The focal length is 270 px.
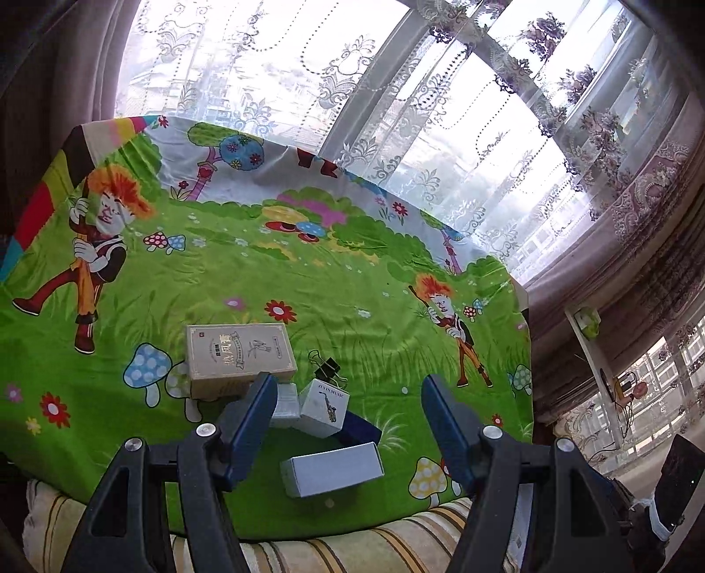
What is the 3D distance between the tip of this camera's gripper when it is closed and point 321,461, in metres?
0.121

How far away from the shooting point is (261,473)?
0.666 feet

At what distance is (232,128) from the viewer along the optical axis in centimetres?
48.6

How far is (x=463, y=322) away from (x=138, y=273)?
0.569 m

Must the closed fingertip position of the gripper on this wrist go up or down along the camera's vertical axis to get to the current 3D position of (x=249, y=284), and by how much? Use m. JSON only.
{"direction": "up", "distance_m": 0.060}

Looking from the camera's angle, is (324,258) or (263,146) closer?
(324,258)

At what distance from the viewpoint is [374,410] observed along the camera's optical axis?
11.94 inches

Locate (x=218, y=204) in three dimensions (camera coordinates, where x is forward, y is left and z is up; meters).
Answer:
(0.395, 0.214, 0.167)

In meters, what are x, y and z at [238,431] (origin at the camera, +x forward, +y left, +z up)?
(0.076, 0.035, -0.041)

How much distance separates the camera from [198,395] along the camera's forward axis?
20.7 centimetres

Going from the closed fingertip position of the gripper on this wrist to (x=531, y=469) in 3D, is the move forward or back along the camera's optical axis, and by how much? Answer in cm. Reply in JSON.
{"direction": "back", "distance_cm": 7.4}

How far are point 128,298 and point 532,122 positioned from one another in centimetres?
93.2

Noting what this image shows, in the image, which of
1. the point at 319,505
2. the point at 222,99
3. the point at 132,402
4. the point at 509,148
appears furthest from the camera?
the point at 509,148

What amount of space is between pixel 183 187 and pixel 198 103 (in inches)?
9.79

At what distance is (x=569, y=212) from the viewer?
0.732 meters

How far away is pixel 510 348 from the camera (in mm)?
488

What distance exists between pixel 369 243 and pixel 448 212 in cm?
34.9

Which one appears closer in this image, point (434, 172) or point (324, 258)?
point (324, 258)

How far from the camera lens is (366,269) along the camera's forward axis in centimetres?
47.0

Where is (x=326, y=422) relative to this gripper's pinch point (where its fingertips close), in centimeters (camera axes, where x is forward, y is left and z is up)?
(9.5, 1.8, -7.0)

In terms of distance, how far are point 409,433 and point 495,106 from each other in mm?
741

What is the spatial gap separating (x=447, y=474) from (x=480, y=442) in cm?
29.5

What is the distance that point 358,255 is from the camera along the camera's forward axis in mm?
485

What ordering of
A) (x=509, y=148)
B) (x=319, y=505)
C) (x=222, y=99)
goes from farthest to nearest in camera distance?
1. (x=509, y=148)
2. (x=222, y=99)
3. (x=319, y=505)

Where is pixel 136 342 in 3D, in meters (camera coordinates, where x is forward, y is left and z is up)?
(0.211, 0.212, -0.038)

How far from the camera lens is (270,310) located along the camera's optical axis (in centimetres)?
32.2

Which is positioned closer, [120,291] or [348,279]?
[120,291]
